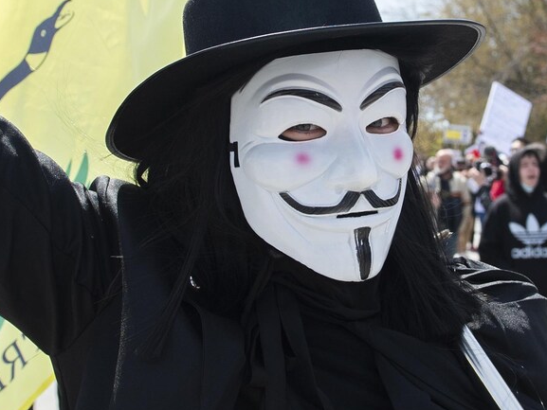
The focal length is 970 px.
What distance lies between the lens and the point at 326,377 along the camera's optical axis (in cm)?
173

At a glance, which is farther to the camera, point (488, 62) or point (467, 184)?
point (488, 62)

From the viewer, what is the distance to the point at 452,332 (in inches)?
71.2

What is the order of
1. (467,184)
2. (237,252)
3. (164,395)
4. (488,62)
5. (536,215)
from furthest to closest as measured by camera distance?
1. (488,62)
2. (467,184)
3. (536,215)
4. (237,252)
5. (164,395)

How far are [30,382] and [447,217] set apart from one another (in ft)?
4.43

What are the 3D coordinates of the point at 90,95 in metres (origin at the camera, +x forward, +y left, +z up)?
(2.87, 0.54, 0.33)

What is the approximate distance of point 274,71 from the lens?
5.71 feet

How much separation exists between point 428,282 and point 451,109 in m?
31.5

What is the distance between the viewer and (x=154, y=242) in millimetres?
1645

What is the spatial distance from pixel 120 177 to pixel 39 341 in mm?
946

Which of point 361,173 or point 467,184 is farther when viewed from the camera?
point 467,184

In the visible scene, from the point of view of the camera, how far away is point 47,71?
290 centimetres

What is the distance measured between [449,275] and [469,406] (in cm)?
28

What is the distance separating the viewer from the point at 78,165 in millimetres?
2822

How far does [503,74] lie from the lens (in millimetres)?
33137

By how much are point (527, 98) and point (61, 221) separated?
3264 cm

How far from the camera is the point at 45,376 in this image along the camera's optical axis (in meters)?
2.58

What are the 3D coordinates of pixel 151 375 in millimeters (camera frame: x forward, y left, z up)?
(1489, 189, -264)

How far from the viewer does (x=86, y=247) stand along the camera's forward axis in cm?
161

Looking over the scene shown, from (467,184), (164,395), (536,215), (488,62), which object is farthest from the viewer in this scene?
(488,62)

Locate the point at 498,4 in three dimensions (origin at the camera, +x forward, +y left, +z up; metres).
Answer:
(33.53, -7.63, 6.83)

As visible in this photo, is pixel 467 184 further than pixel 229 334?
Yes

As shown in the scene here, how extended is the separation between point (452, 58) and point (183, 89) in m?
0.59
